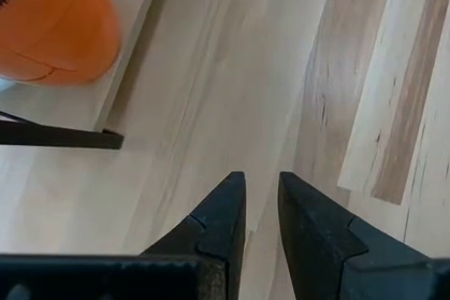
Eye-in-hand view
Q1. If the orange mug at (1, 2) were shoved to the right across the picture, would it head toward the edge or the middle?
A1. the middle

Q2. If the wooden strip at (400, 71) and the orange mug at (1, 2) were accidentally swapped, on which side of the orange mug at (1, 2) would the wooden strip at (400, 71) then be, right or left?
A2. left

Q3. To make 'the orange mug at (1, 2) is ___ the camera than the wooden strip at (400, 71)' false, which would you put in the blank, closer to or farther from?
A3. farther from

